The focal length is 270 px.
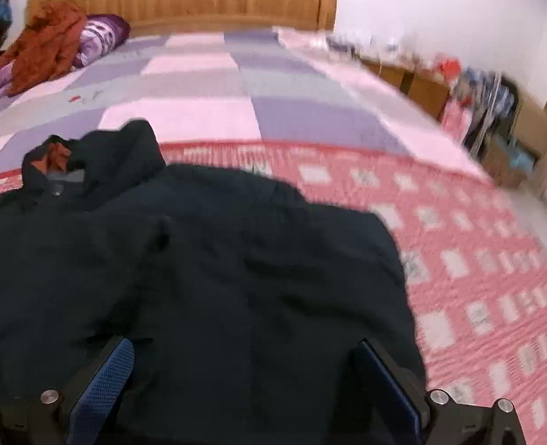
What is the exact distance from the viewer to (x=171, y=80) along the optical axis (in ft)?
2.143

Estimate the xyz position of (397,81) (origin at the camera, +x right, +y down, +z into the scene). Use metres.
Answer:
(0.861, -0.998, 1.561)

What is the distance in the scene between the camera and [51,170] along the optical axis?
0.269 meters

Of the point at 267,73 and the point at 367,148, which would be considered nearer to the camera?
the point at 367,148

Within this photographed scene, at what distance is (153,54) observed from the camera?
960 mm

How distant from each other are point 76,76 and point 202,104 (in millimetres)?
794

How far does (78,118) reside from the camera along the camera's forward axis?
0.481m

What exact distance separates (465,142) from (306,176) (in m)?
2.501

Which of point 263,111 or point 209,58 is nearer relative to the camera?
point 263,111

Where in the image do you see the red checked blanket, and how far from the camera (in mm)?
(477,262), 310 mm

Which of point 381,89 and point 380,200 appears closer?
point 380,200

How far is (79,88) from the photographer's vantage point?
662mm

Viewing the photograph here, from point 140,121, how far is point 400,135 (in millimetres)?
540

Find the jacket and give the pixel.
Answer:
[210, 271]

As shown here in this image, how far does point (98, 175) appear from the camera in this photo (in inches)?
9.52

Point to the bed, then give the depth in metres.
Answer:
(210, 75), 0.694 metres

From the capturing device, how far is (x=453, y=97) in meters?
1.710

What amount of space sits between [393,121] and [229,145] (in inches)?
18.48

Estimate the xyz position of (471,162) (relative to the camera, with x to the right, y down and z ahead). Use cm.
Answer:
(55.4, -19.0, 60.2)

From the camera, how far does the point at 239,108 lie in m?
0.521
